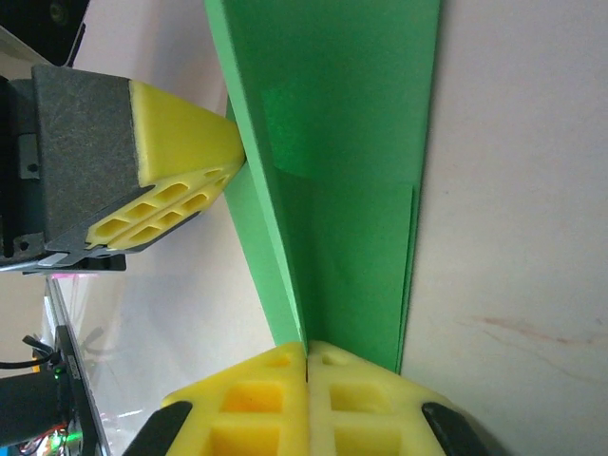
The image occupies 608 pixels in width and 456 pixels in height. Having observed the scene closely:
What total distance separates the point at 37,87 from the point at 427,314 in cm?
13.2

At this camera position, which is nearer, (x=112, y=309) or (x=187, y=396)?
(x=187, y=396)

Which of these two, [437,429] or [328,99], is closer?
[437,429]

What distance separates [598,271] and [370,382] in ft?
0.139

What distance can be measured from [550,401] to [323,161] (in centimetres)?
6.9

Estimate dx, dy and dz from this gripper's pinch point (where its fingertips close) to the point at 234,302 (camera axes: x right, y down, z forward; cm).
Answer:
(-2.8, -0.5, 5.0)

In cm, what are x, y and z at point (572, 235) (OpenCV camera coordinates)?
(4.4, 0.1, 6.0)

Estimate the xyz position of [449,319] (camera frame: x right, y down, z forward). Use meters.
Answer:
(0.030, 0.019, 0.076)

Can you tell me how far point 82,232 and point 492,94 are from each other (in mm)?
118

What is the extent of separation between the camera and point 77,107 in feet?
0.379

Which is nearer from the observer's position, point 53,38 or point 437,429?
point 437,429

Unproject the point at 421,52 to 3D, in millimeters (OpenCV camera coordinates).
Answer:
(26, -38, 80)

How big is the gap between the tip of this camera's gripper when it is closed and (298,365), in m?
0.018

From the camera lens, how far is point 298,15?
94mm

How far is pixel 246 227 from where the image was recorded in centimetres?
13.4

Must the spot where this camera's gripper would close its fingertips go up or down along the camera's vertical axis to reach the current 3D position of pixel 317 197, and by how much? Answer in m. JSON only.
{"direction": "up", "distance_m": 0.042}

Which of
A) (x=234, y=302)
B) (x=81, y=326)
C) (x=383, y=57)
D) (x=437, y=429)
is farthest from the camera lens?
(x=81, y=326)

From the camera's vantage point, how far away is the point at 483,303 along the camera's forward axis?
0.071 m

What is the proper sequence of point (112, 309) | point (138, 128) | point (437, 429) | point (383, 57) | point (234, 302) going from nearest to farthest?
point (437, 429) < point (383, 57) < point (138, 128) < point (234, 302) < point (112, 309)

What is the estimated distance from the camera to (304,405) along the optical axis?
0.207 feet

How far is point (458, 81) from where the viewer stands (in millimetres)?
76

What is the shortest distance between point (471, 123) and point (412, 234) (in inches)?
1.00

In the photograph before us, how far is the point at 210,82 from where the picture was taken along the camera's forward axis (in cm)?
16.6

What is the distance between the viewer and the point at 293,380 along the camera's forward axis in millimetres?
71

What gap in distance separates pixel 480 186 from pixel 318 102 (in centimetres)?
4.6

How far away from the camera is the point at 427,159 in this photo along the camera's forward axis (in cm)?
8.1

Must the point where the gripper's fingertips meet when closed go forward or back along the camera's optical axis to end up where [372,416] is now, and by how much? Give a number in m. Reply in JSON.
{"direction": "back", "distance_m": 0.034}
